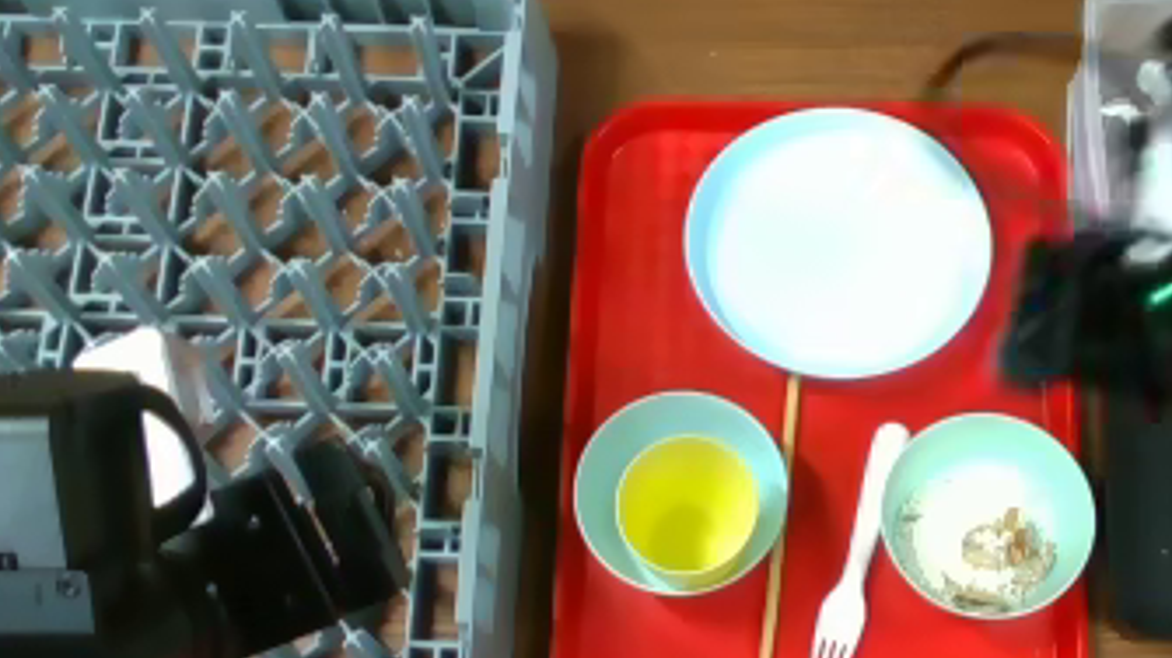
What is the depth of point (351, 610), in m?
0.625
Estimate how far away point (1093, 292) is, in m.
0.655
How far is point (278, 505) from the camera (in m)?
0.600
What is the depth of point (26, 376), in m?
0.521
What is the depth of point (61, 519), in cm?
47.9
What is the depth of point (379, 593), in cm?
62.6
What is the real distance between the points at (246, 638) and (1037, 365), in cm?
33.8
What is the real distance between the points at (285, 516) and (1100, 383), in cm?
32.6
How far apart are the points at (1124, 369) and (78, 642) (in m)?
0.408
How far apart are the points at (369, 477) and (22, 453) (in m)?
0.204
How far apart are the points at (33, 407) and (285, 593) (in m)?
0.153
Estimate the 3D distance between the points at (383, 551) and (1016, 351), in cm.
27.3
